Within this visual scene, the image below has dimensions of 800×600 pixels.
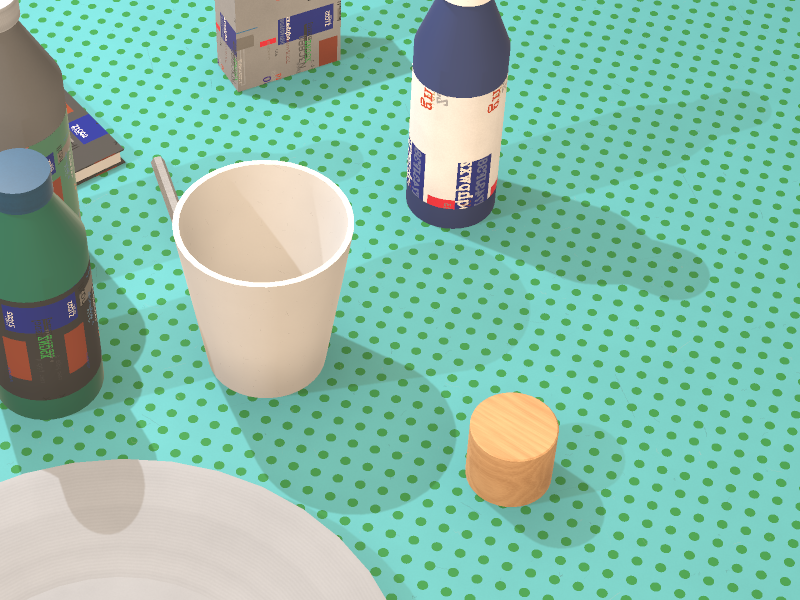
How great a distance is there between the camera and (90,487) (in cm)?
84.4

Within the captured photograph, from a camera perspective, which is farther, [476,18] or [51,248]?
[476,18]

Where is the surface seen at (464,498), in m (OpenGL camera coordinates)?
(0.031, -0.095, -0.869)

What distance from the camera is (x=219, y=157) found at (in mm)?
1027

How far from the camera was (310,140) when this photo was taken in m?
1.04

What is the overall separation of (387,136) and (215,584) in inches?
12.75

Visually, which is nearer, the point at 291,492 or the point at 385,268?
the point at 291,492

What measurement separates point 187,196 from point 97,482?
142 mm

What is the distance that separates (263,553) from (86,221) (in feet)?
0.82

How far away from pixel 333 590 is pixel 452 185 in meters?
0.26

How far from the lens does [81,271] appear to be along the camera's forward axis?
0.84 meters

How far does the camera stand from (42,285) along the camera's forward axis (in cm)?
82.5

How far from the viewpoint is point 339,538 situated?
0.83 meters

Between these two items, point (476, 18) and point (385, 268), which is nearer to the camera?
point (476, 18)

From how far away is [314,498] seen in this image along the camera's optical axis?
34.07 inches

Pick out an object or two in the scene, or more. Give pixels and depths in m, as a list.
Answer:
- cup (265, 245): 0.917 m

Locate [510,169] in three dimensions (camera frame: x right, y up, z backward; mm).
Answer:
(63, 74, -1029)

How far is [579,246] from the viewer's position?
3.243ft
